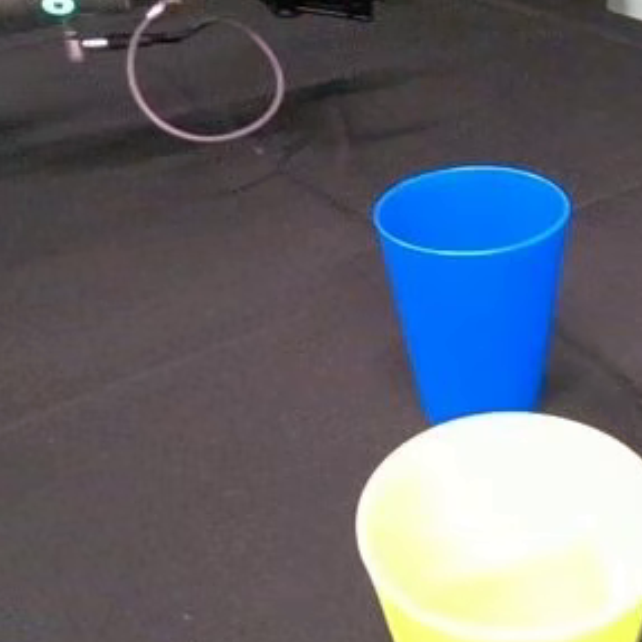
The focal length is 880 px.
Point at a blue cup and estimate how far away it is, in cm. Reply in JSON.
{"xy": [473, 233], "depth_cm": 32.4}
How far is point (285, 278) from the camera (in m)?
0.426
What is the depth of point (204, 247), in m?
0.456
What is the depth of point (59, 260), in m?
0.456
